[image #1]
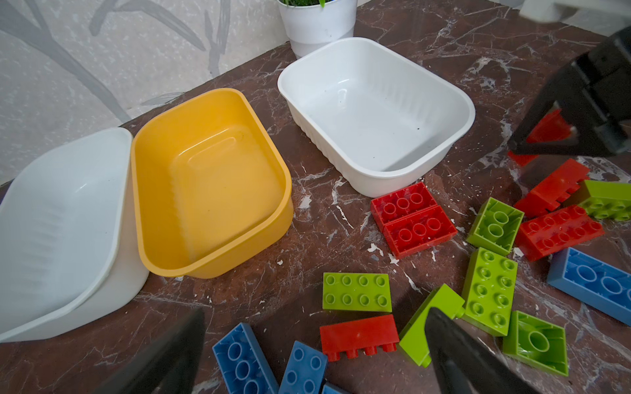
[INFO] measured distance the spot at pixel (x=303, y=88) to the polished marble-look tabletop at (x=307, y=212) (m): 0.202
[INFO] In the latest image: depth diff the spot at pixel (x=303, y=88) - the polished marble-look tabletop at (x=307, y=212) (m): 0.080
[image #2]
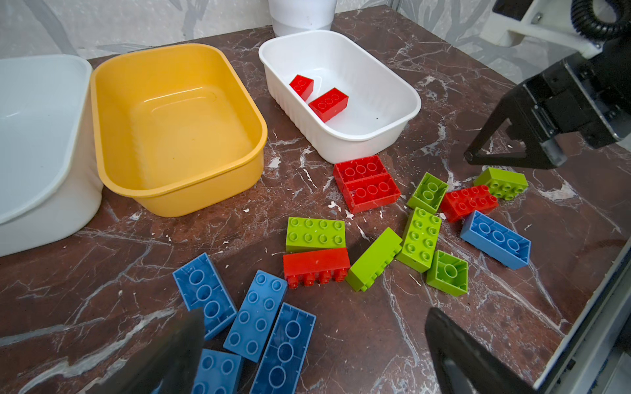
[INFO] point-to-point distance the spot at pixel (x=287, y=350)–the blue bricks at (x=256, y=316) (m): 0.038
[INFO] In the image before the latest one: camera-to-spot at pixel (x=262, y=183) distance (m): 0.312
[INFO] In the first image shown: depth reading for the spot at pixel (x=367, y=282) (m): 0.211
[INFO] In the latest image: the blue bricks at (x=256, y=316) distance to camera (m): 0.196
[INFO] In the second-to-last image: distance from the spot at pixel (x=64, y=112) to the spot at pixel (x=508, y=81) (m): 0.771
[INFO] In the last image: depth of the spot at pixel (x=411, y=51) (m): 0.524
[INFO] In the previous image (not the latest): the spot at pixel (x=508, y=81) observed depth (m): 0.346
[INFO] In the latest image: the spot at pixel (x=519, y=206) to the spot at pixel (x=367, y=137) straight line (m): 0.240
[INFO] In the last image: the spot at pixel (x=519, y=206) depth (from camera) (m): 0.308
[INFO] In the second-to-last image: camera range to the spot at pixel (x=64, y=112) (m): 0.411
